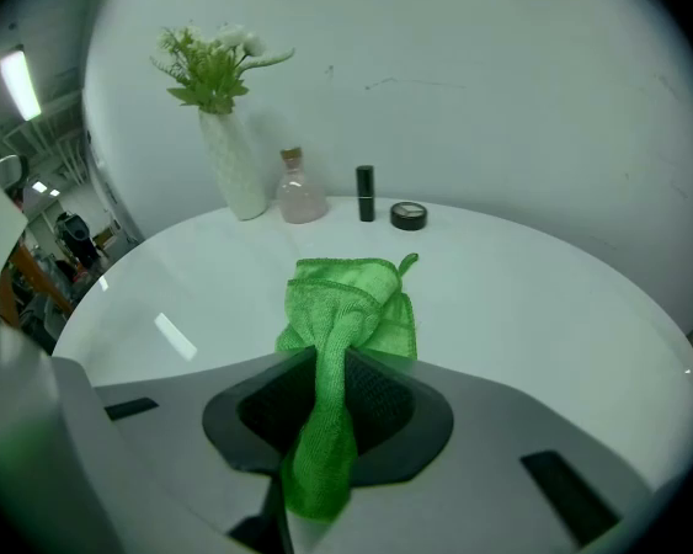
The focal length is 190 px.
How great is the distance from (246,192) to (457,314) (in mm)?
328

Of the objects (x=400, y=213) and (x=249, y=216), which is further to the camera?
(x=249, y=216)

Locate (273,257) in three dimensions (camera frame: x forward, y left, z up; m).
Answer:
(0.215, 0.088, 0.022)

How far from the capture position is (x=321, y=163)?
302 millimetres

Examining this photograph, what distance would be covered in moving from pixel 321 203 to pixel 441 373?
0.851 ft

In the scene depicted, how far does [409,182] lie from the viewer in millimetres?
274

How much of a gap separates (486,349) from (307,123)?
1.271 ft

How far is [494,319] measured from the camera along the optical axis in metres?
0.13

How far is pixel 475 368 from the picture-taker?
0.11 meters

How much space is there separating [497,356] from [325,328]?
12.8 cm

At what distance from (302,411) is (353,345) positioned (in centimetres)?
5.0

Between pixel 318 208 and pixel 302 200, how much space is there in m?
0.03

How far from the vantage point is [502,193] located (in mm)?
223

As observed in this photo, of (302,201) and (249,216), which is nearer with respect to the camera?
(302,201)

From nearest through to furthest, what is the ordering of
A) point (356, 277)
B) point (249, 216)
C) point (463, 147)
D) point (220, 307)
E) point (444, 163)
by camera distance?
point (356, 277), point (220, 307), point (463, 147), point (444, 163), point (249, 216)

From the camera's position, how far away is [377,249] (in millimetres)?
209

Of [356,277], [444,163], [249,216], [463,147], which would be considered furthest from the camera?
[249,216]

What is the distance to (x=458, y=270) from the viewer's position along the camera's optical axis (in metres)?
0.17

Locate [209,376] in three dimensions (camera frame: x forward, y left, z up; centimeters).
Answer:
(6.1, 5.5, -4.2)

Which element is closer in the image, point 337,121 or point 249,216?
point 337,121

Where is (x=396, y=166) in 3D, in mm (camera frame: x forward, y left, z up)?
(263, -83, 174)

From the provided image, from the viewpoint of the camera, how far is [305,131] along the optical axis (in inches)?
10.49

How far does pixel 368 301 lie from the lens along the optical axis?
12.8cm
